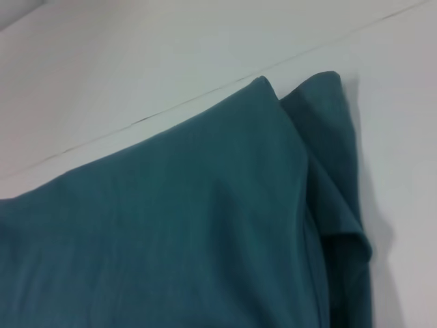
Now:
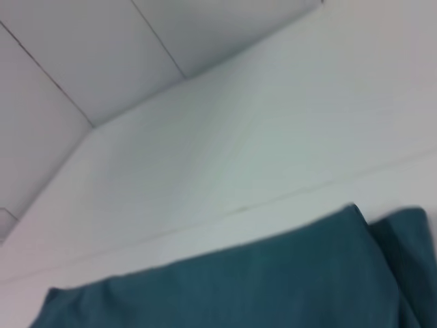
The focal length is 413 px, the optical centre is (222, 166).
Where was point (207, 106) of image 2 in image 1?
[103, 12]
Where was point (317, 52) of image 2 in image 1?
out of view
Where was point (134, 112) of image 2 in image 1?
[20, 26]
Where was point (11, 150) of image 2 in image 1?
out of view
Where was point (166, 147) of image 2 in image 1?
[58, 62]
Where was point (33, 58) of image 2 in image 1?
out of view
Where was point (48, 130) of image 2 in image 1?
out of view
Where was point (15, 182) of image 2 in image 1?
out of view
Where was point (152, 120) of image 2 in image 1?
[41, 33]
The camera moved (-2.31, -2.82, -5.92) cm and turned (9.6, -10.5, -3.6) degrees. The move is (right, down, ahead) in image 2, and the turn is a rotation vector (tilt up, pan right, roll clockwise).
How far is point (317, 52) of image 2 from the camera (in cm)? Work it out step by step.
In image 1: out of view, so can't triangulate
Depth by eye ≈ 72.1 cm
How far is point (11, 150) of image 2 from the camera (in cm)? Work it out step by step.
In image 1: out of view, so can't triangulate
Depth by eye ≈ 109.1 cm
